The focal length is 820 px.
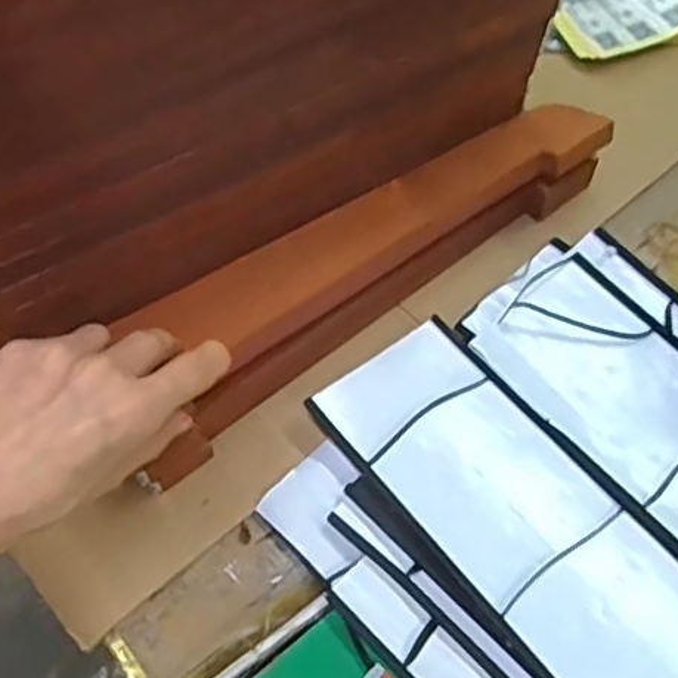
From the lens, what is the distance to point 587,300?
1.620ft

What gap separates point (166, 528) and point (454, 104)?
0.29 meters

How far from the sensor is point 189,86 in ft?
1.16

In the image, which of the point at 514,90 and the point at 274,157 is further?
the point at 514,90

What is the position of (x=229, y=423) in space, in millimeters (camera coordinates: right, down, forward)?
(-60, 46, 452)

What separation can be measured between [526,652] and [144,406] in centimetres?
21.4

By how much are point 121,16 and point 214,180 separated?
4.33 inches

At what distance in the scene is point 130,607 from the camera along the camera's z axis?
1.329ft

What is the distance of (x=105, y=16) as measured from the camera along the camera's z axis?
0.996ft

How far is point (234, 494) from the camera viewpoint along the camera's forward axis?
438 mm

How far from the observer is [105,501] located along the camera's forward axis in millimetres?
427

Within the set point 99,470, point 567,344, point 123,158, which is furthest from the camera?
point 567,344

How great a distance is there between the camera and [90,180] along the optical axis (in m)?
0.36

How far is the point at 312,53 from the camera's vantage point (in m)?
0.39

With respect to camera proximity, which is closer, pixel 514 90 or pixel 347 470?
pixel 347 470

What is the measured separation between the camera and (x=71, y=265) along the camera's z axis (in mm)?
391

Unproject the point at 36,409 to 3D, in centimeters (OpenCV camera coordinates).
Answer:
(-11.8, 2.8, 31.6)

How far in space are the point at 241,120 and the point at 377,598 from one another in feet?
0.79

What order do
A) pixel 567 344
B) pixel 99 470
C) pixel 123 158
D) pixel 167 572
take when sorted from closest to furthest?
pixel 99 470
pixel 123 158
pixel 167 572
pixel 567 344

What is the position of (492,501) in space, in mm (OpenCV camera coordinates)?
(79, 83, 424)

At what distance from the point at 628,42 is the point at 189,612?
51.4 cm

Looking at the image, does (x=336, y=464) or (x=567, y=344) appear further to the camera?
(x=567, y=344)

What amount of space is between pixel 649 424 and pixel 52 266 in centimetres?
32.6
